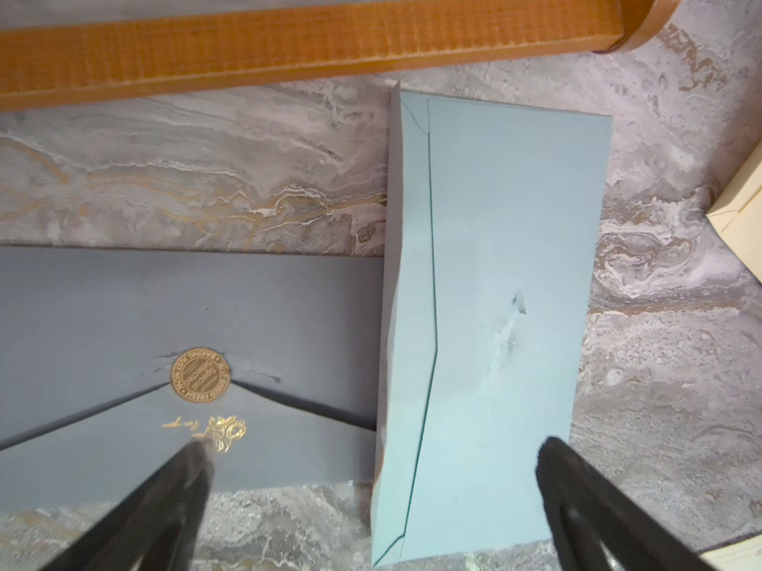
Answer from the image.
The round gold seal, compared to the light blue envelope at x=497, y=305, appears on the left side in the image.
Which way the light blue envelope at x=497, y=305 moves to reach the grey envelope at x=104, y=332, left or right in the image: left.
